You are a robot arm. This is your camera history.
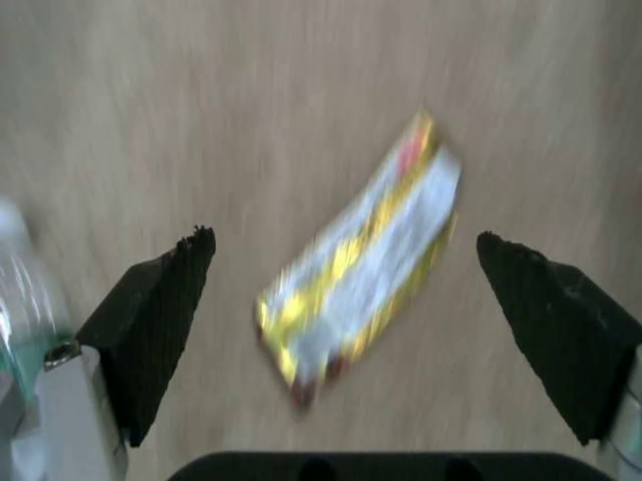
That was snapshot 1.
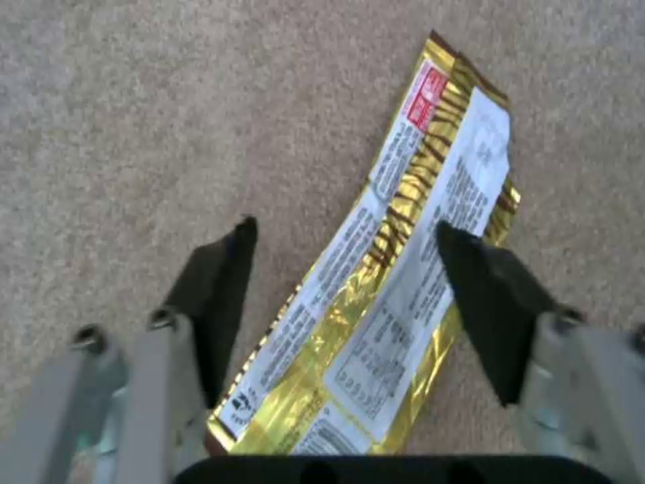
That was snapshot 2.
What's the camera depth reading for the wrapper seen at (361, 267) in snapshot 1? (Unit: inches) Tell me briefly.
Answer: Somewhere near 10.7 inches.
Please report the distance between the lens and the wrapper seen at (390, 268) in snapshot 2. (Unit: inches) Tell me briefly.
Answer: Approximately 6.3 inches.
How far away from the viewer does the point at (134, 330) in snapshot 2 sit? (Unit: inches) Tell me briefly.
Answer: The point at (134, 330) in snapshot 2 sits about 6.7 inches away.
